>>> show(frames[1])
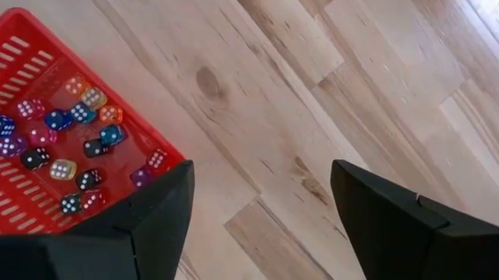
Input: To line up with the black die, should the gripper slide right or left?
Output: Left.
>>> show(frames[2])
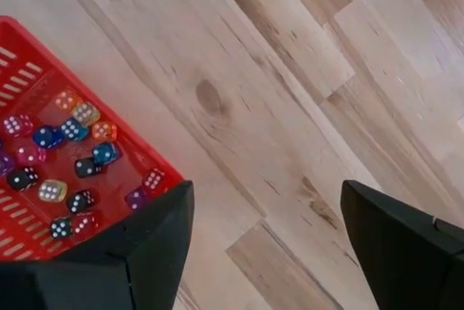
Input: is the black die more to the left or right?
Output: Left.
